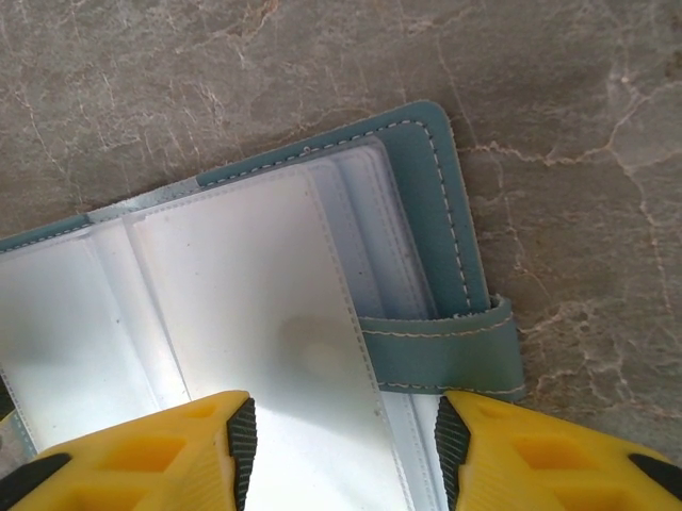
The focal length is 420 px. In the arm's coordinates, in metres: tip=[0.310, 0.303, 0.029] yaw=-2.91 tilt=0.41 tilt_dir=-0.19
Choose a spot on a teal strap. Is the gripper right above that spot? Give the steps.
Teal strap: at (442, 357)
Where the gripper would land: (346, 408)
Offset right in the image ≈ 0.020 m
Offset up in the image ≈ 0.017 m
Image right, in the arm's axes = (cos(yaw), sin(yaw)) = (cos(-2.91), sin(-2.91)) = (-0.973, -0.230)
Image up, in the arm's axes = (-sin(yaw), cos(yaw)) = (0.230, -0.973)
Move = offset right · image right + offset up · image up = 0.020 · (-0.973, -0.230) + 0.017 · (0.230, -0.973) = (-0.016, -0.021) m
Goal = tip + move = (0.310, 0.303) + (-0.016, -0.021) = (0.294, 0.282) m
Distance to move = √((-0.016)² + (-0.021)²) = 0.026 m
Lined up (within 0.02 m)? 0.026 ≥ 0.02, so no
